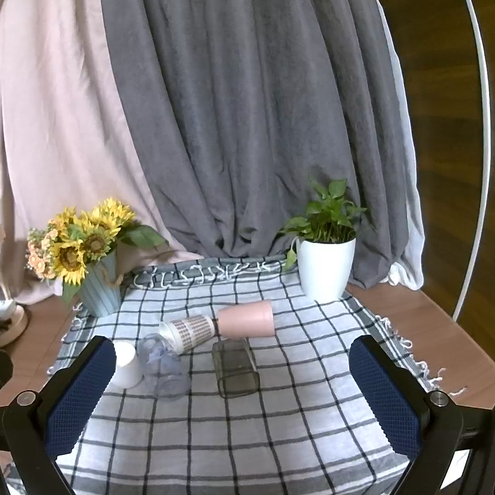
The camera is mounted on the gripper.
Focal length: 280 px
- Identify the one closer to the camera: the leafy plant or the smoky square-sided tumbler.
- The smoky square-sided tumbler
- Grasp planning: width of the smoky square-sided tumbler? [metres]
- Approximately 0.073 m
- What distance is the matte pink cup from the camera at? [metres]
- Approximately 0.533 m
- Estimate the real-world distance between the leafy plant at pixel (325, 257) and the smoky square-sided tumbler at pixel (235, 368). [metres]
- Approximately 0.295 m
